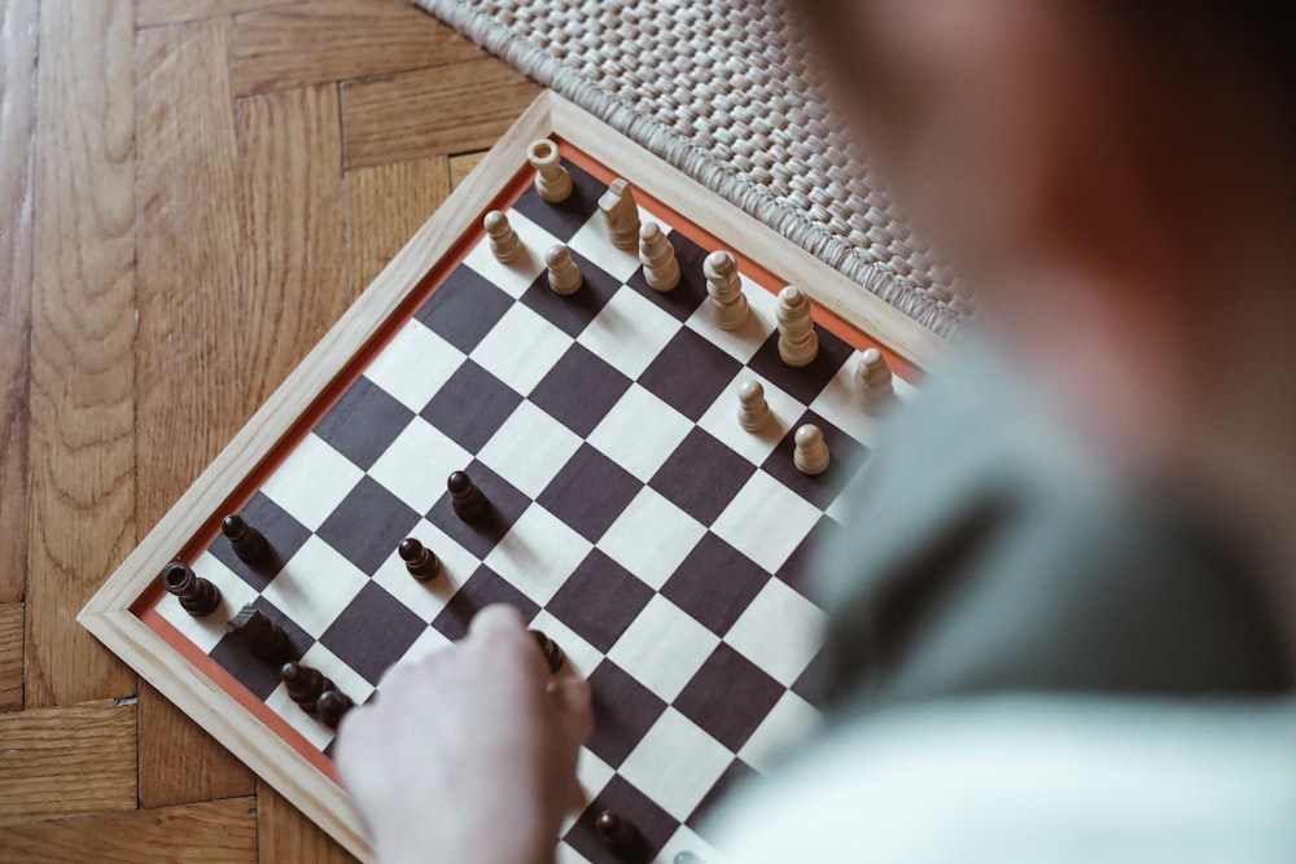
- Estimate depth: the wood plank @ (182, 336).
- approx. 95.9 centimeters
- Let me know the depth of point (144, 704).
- approx. 90.4 centimeters
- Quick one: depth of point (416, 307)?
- approx. 93.3 centimeters
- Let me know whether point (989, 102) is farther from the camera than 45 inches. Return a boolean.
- false
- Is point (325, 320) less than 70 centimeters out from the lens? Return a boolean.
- false
